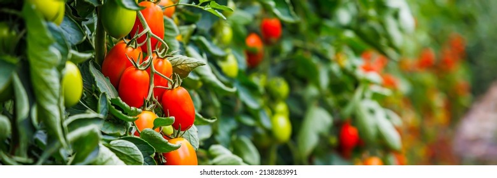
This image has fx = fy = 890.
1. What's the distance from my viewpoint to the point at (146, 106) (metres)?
1.4 metres
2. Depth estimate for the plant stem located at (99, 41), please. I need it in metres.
1.4 metres
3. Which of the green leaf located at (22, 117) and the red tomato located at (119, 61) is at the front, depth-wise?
the green leaf
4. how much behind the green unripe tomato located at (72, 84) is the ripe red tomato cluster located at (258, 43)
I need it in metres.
1.1 metres
